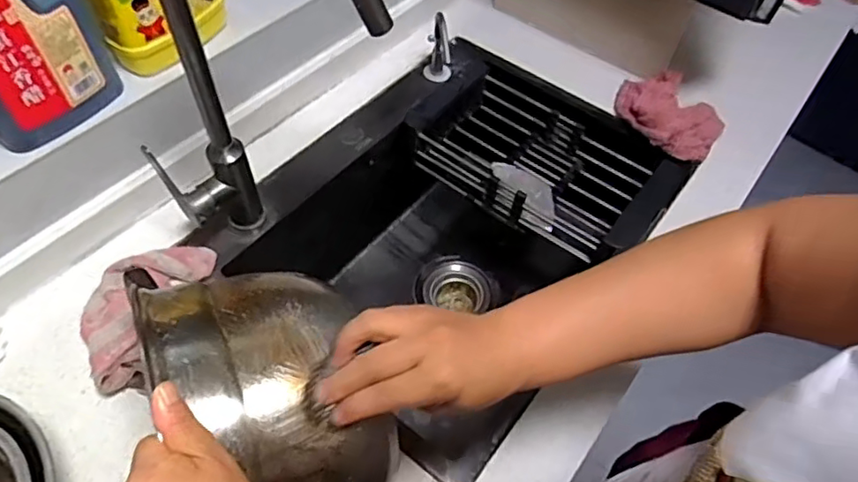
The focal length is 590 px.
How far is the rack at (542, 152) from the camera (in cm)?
91.4
